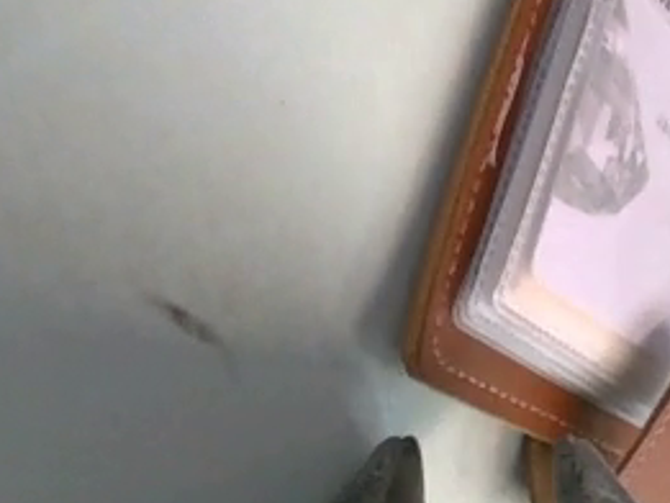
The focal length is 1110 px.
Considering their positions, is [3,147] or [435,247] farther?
[435,247]

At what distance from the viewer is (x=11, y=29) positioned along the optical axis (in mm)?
106

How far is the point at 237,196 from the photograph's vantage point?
0.127 metres

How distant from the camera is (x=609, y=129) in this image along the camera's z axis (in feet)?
0.516

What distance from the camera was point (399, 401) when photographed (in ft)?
0.496

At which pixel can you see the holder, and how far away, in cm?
[478,196], 14.8 cm

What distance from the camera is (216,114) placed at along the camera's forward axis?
123 mm

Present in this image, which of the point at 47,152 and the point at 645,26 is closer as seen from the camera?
the point at 47,152

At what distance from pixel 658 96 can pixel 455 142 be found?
0.120 ft

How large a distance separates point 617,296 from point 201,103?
75 millimetres

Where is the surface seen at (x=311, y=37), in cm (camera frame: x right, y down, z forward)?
(-0.2, -2.5, 13.2)

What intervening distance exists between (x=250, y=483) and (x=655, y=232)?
0.078 meters

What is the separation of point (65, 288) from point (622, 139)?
0.281ft

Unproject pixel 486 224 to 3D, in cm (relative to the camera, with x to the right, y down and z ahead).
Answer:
(2.1, -0.4, 14.8)

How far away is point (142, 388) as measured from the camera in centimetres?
12.1

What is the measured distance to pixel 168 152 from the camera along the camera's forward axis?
0.120 meters

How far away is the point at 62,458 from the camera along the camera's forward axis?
0.379 ft
